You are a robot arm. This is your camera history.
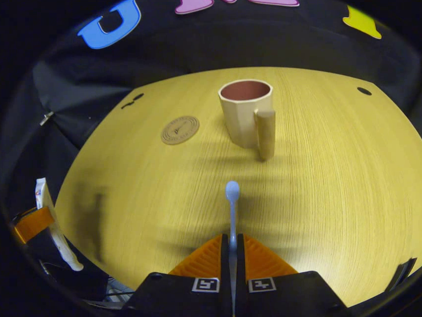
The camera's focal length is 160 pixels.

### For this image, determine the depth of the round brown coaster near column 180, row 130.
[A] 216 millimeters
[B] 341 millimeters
[B]

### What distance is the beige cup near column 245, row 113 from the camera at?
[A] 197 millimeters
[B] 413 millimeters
[A]

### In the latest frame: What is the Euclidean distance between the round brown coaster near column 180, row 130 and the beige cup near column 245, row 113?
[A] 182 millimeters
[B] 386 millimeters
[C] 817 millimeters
[A]

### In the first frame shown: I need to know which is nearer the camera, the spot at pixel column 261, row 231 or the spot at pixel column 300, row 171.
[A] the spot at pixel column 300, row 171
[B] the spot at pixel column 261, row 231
[B]

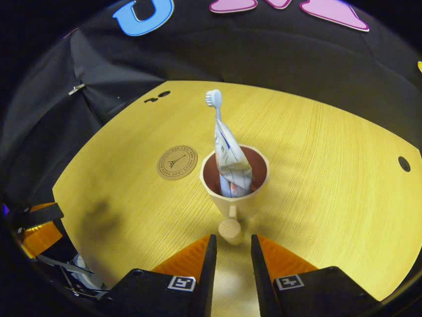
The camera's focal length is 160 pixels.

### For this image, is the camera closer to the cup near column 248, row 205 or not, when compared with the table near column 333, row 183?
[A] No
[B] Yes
[B]

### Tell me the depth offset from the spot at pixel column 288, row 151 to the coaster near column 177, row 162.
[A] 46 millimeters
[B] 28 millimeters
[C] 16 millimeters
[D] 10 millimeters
[A]

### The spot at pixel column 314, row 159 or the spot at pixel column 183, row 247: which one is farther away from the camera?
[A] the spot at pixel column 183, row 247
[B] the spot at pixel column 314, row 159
[B]

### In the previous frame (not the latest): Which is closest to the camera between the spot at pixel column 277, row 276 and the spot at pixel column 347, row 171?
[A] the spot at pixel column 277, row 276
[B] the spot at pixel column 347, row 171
[A]

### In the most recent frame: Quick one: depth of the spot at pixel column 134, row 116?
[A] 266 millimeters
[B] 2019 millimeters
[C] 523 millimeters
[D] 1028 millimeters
[C]

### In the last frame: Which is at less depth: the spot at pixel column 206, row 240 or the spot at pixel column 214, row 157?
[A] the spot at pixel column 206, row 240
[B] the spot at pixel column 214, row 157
[A]

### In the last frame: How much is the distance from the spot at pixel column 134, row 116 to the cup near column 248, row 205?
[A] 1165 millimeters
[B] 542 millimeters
[B]

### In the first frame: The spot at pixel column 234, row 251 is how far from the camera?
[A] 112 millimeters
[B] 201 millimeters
[A]

